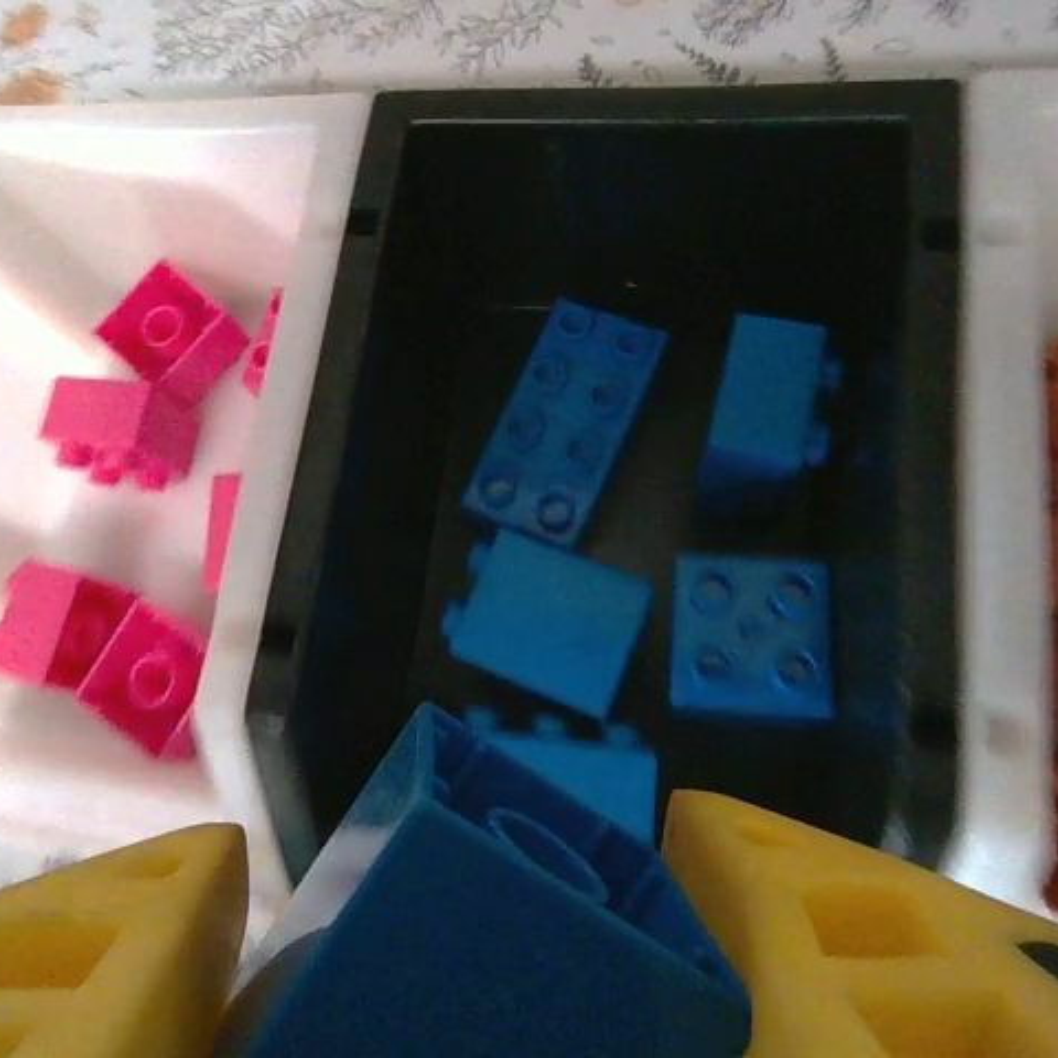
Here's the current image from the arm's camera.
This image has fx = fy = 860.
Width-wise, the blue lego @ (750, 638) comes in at 3.1 cm.
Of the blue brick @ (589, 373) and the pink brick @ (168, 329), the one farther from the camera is the pink brick.
